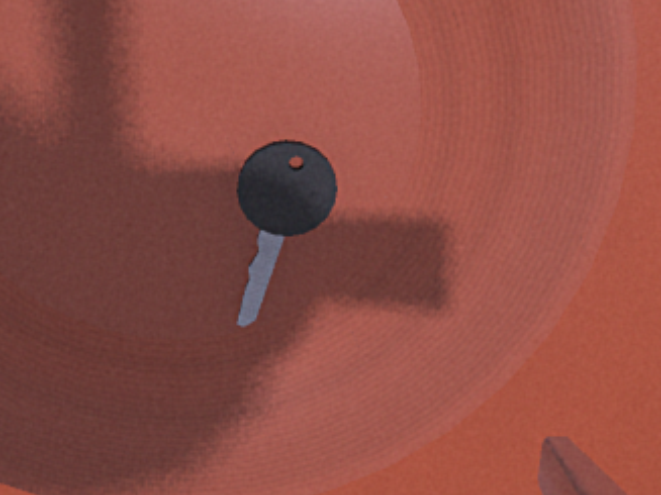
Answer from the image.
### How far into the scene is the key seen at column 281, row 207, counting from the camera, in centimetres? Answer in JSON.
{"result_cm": 24.2}

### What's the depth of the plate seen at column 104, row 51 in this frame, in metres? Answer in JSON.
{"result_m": 0.222}

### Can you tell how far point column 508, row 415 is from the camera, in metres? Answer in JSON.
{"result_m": 0.286}

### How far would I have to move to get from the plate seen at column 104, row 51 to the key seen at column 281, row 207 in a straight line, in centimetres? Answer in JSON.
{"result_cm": 6.3}

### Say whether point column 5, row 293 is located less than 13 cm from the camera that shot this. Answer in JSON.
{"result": false}

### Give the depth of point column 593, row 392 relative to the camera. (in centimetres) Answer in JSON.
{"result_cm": 28.5}

